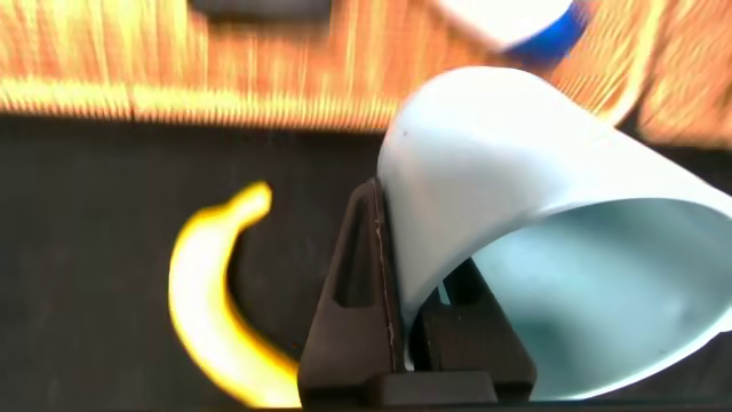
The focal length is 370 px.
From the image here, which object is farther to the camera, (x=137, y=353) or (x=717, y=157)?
(x=717, y=157)

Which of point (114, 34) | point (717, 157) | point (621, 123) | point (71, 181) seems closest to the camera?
point (114, 34)

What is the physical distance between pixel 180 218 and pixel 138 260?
40mm

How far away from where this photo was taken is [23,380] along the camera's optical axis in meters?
0.25

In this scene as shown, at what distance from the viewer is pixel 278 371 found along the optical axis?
0.873 feet

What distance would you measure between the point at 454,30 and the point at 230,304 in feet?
0.79

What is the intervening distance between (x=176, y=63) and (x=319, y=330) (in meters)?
0.20

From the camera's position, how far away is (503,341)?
75 millimetres

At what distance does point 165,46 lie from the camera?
21.3 centimetres

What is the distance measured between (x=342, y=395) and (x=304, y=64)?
0.21 metres

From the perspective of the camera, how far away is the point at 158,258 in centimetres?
25.1

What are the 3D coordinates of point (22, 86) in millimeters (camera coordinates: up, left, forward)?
(66, 189, 205)

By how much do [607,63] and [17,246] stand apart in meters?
0.41

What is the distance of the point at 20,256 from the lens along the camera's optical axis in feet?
0.76

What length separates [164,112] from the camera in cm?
22.9

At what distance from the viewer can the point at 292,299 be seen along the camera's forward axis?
0.917 ft

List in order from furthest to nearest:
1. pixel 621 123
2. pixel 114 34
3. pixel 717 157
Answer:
1. pixel 717 157
2. pixel 621 123
3. pixel 114 34

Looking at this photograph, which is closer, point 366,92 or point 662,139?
point 366,92

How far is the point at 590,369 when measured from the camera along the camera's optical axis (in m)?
0.12

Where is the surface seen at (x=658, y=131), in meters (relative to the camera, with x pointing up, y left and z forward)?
(0.062, -0.252, 0.307)

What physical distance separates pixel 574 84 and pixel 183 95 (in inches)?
10.16

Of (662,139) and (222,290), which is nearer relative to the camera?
(222,290)

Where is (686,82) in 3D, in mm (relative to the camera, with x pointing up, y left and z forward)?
(94, -254, 283)
